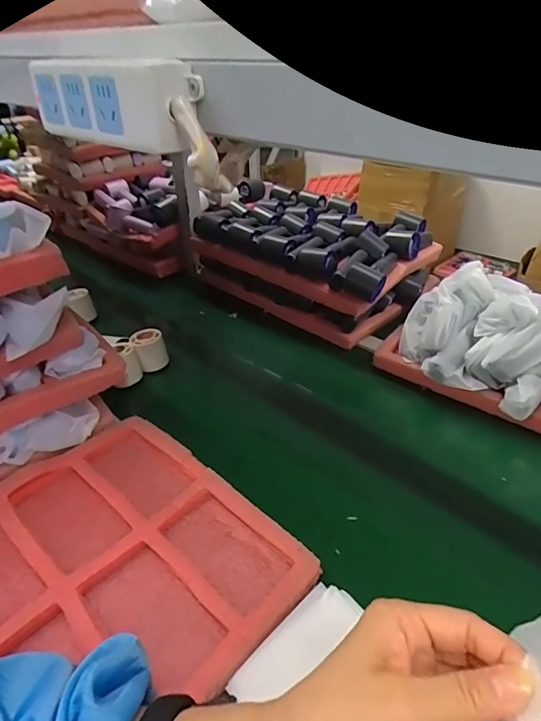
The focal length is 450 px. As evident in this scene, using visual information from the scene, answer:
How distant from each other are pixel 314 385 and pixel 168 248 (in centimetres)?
49.7

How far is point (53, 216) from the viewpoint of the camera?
1.482 m

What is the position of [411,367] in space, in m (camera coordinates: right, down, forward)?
(0.225, 0.012, 0.717)

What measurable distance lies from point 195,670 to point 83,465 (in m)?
0.286

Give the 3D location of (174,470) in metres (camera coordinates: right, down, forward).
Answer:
(-0.123, 0.141, 0.575)

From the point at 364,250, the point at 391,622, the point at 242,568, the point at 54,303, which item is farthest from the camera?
the point at 364,250

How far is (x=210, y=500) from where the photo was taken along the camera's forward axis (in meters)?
0.524

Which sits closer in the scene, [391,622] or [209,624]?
[391,622]

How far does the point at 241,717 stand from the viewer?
0.225 m

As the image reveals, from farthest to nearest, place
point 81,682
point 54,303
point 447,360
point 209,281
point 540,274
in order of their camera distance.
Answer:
point 540,274
point 209,281
point 447,360
point 54,303
point 81,682

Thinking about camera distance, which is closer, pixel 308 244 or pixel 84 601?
pixel 84 601

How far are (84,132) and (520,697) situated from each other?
0.435m

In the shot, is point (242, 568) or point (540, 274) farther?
point (540, 274)

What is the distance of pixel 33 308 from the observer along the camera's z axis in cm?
51.8

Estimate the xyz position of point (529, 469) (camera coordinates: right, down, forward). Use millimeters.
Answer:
(393, 165, 682)

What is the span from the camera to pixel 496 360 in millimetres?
647

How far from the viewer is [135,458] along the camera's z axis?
1.936 ft

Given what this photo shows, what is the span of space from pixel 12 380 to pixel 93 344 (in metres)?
0.110

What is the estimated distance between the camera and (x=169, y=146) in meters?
0.293

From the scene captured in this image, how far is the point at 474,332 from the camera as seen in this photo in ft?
2.327

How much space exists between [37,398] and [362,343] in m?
0.548

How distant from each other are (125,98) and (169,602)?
426 mm

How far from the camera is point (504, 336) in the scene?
66.7 cm
